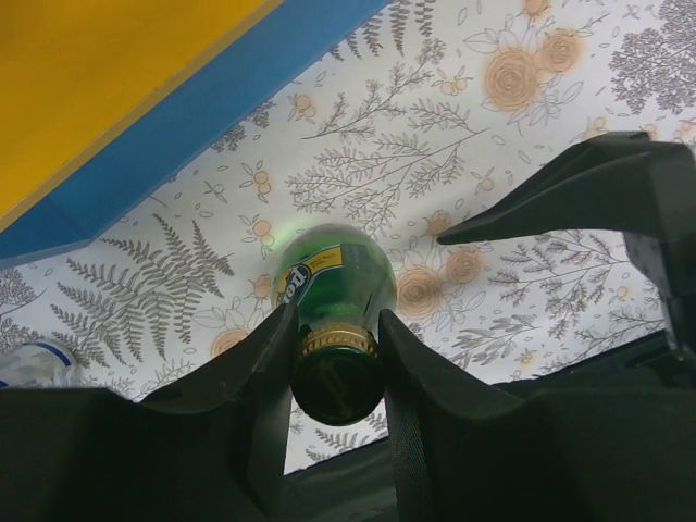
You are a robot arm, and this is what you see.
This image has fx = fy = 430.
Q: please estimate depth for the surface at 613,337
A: ~354 mm
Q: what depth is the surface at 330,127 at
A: ~306 mm
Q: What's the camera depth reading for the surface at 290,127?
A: ~304 mm
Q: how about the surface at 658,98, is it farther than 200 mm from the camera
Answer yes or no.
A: yes
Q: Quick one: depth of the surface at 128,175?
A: ~291 mm
